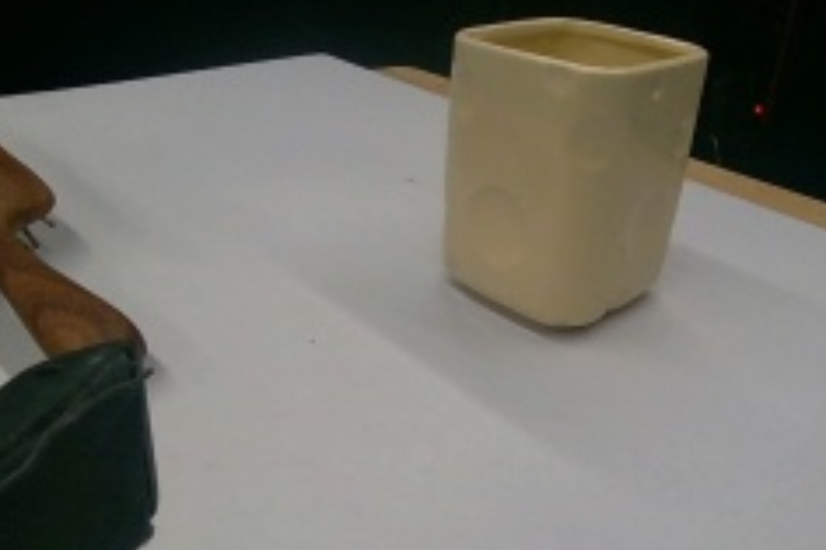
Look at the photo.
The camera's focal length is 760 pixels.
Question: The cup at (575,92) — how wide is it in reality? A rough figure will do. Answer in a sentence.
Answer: The breadth of the cup at (575,92) is about 10 cm.

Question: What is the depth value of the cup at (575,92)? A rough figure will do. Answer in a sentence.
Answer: Along the camera's viewing axis, the cup at (575,92) is 26 cm out.

